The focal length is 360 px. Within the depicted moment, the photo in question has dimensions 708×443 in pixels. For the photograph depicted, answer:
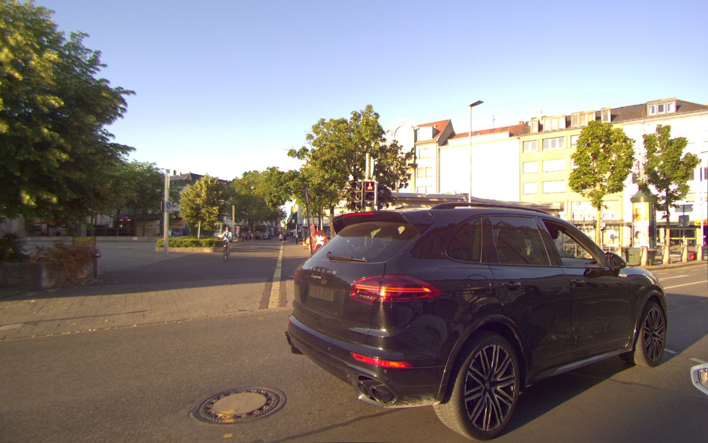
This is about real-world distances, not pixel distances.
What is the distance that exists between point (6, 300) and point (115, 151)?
4.48 metres

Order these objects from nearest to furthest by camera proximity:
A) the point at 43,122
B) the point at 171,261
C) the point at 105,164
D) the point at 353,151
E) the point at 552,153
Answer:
1. the point at 43,122
2. the point at 105,164
3. the point at 353,151
4. the point at 171,261
5. the point at 552,153

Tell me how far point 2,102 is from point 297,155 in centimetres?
1928

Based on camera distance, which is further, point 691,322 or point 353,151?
point 353,151

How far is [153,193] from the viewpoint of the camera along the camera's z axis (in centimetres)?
5507

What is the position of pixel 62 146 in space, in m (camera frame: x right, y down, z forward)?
(-7.12, -1.79, 8.77)

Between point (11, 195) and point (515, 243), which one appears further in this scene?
point (11, 195)

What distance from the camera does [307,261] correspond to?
2409mm

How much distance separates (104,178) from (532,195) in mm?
57436

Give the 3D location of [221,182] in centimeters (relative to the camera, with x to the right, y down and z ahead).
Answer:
(-1206, -355, 3225)

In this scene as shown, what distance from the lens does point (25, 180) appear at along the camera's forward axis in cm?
868

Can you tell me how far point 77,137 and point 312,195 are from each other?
17270 mm

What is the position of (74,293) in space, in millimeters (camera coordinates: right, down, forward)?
(-6984, 1636, 8974)

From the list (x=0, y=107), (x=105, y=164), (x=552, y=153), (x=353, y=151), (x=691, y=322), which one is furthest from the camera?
(x=552, y=153)

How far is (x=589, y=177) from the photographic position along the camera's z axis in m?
18.6

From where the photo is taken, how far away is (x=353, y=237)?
2.40 meters

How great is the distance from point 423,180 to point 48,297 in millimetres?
61324

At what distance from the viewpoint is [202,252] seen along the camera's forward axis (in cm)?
2766

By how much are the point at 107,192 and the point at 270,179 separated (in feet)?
52.5

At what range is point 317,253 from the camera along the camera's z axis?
244 centimetres

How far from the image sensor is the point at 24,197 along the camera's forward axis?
8546 mm

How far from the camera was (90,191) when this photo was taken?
1090 centimetres

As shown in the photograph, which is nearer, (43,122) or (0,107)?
(0,107)
